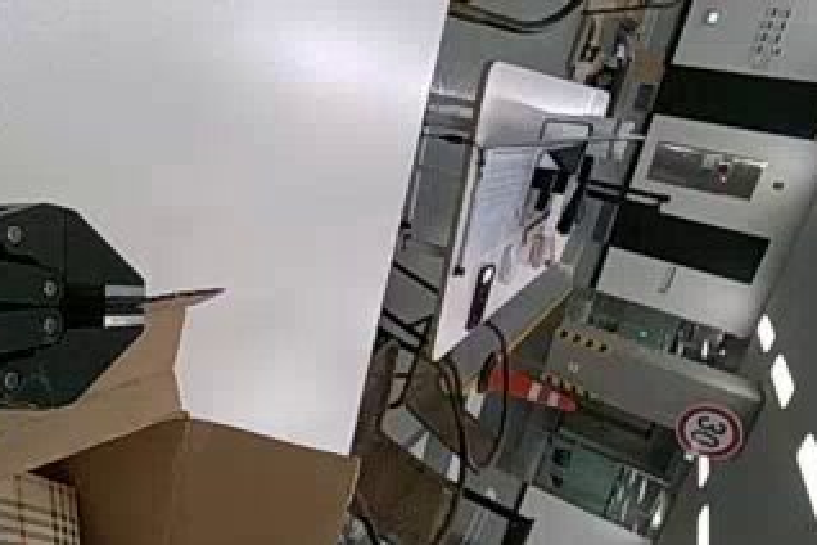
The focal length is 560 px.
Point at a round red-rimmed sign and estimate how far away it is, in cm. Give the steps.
Pixel: (710, 425)
Opposite edges: (703, 453), (719, 407)
Span in the image = √((719 − 703)² + (453 − 407)²) = 49 px
Actual span ≈ 39.8 cm
Distance from the camera = focal length × actual span / span in the image = 560 × 39.8 / 49 = 454.9 cm
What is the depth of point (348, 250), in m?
0.503
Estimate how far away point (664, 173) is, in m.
9.085
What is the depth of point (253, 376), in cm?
44.5
